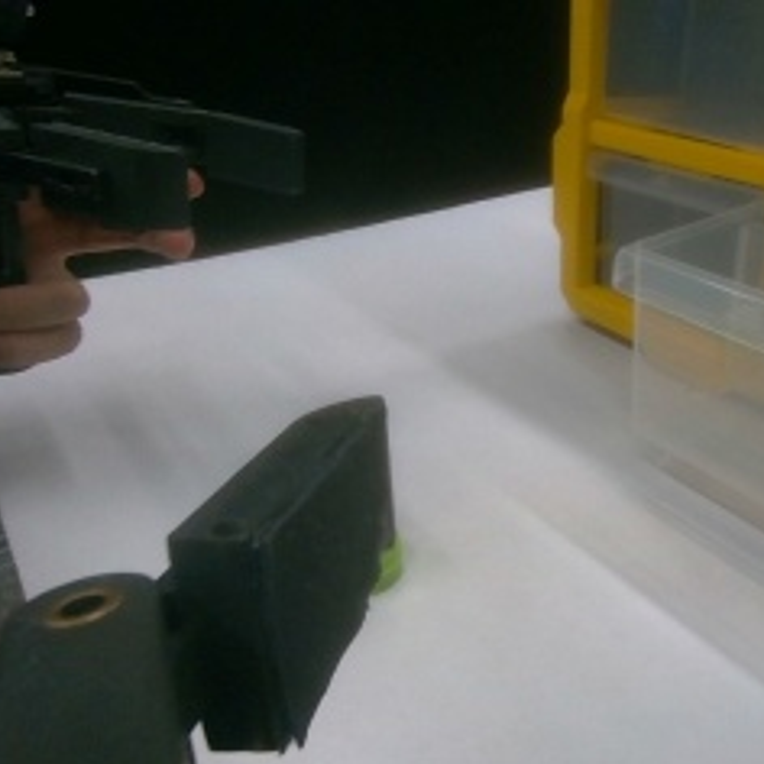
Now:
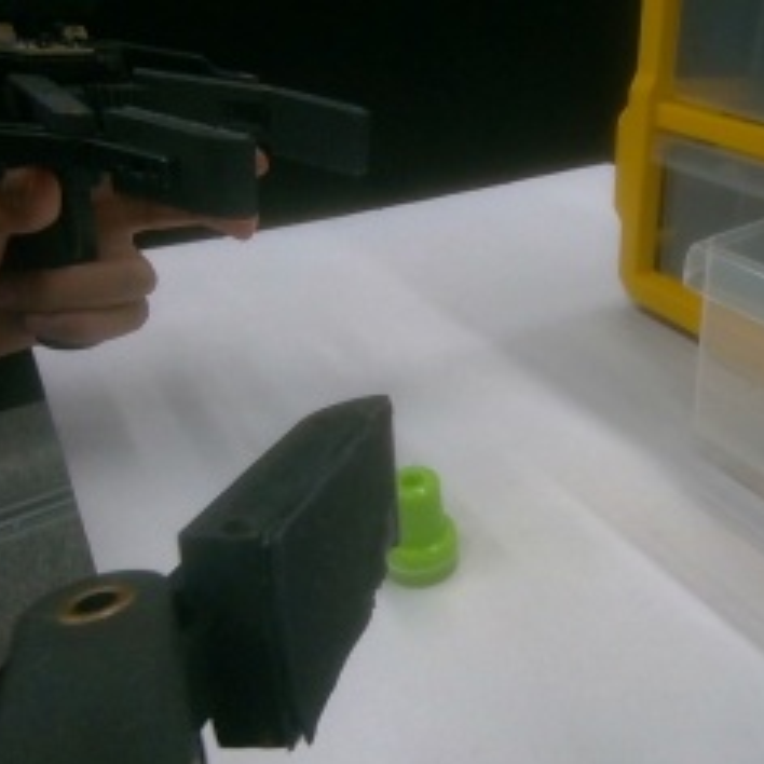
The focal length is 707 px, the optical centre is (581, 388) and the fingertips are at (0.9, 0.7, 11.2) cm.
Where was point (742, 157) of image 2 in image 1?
[673, 169]
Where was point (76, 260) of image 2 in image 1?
[4, 282]
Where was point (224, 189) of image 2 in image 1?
[158, 197]
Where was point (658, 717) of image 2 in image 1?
[605, 708]
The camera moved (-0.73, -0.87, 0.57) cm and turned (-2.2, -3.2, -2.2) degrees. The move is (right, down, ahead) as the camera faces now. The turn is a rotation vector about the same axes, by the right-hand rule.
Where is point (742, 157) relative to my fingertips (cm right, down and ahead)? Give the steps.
Match in image 1: (673, 169)
Lens distortion: small
Corrected for the turn = (673, 169) rotated by (2.2, 3.2, 2.2) degrees = (724, 141)
Parallax in x = 724 - 742 = -18 px
Pixels from centre = 724 - 581 = 143 px
Depth = (focal length * move right - pixels from centre * move ahead) / parallax = (707 * (-0.73) - 143 * 0.57) / (-18) = (-516.11 - 81.51) / (-18) = -597.62 / (-18) = 33.2 cm
Right of the camera = (x - centre x) * depth / focal length = (742 - 581) * 33.2 / 707 = 7.6 cm
Down from the camera = (y - centre y) * depth / focal length = (157 - 388) * 33.2 / 707 = -10.8 cm
Offset = (right, down, depth) - fingertips = (7.6, -10.8, 33.2) - (0.9, 0.7, 11.2) = (6.7, -11.5, 22.0) cm
Between the fingers? no
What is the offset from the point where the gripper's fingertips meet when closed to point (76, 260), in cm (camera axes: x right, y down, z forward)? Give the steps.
Match in image 1: (4, 282)
Lens distortion: small
Corrected for the turn = (4, 282) rotated by (2.2, 3.2, 2.2) degrees = (68, 239)
Parallax in y = 239 - 260 = -21 px
Pixels from centre = 239 - 388 = -149 px
Depth = (focal length * move down - pixels from centre * move ahead) / parallax = (707 * (-0.87) - (-149) * 0.57) / (-21) = (-615.09 - (-84.93)) / (-21) = -530.16 / (-21) = 25.2 cm
Right of the camera ≈ -18.2 cm
Down from the camera ≈ -4.6 cm
Offset = (right, down, depth) - fingertips = (-18.2, -4.6, 25.2) - (0.9, 0.7, 11.2) = (-19.1, -5.3, 14.0) cm
Between the fingers? no
